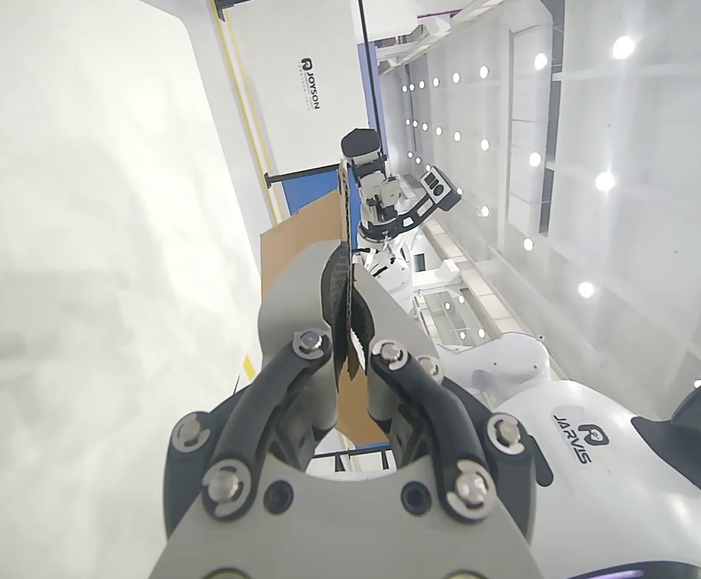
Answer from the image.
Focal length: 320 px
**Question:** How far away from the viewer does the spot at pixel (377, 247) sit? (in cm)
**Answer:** Around 50.6 centimetres.

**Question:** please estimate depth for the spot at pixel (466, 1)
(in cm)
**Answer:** Depth: 463.2 centimetres.

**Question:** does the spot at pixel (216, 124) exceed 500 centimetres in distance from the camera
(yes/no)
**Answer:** no

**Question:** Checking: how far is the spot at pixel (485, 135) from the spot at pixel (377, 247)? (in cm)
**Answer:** About 659.9 centimetres apart.

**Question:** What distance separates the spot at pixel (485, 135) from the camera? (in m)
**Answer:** Estimated at 5.883 metres.

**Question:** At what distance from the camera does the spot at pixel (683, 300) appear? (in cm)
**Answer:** 337.9 centimetres from the camera.

